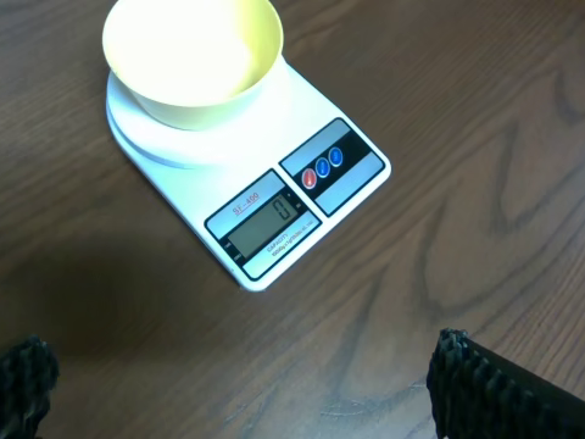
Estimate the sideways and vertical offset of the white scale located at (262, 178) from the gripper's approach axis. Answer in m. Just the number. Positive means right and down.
[+0.012, +0.028]
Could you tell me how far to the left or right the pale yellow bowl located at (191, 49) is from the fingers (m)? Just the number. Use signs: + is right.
-0.041
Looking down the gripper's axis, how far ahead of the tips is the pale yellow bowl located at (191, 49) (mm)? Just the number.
255
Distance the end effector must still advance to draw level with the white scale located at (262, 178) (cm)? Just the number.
20.4
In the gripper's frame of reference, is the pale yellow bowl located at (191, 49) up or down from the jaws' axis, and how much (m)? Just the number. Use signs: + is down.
-0.057
